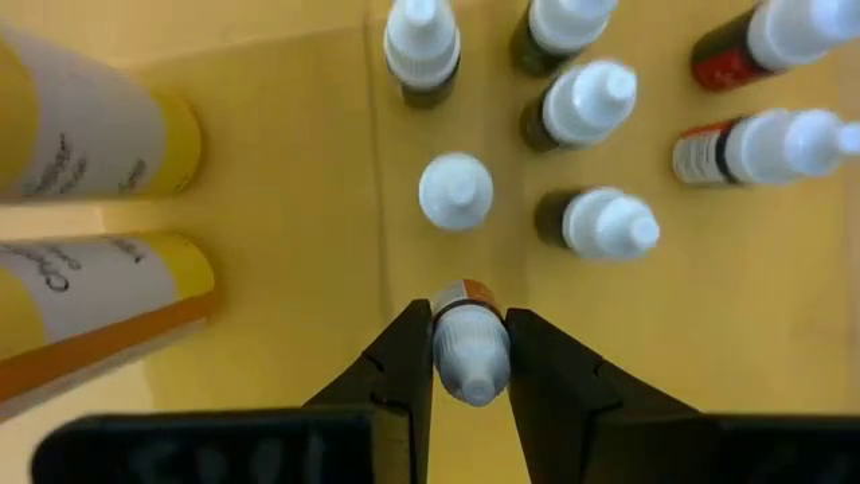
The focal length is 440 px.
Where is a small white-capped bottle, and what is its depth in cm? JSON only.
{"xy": [569, 120], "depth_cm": 9.8}
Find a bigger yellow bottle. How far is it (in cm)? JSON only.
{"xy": [100, 135], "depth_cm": 8.8}
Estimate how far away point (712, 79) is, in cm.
12.3
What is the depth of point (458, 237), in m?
0.137
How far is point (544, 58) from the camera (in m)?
0.113
